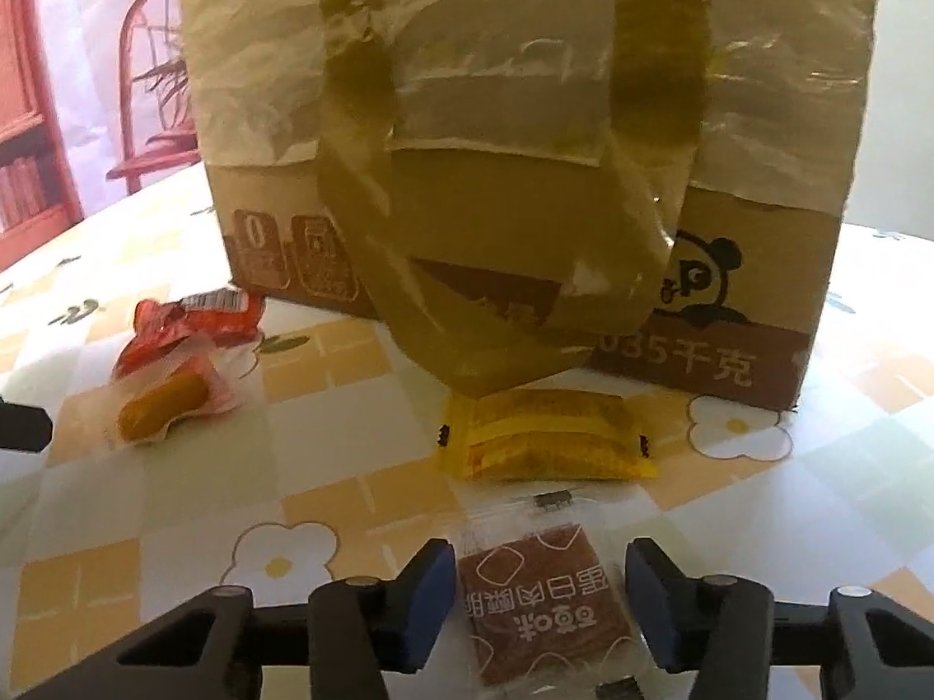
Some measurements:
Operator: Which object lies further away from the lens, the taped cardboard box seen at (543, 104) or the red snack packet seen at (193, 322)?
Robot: red snack packet
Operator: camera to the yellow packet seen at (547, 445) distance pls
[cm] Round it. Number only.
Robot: 20
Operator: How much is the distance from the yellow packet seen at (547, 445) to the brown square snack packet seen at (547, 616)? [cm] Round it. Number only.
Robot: 6
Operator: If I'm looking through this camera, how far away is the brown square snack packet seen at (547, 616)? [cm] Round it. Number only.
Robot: 16
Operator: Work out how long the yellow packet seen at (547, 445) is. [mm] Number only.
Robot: 69
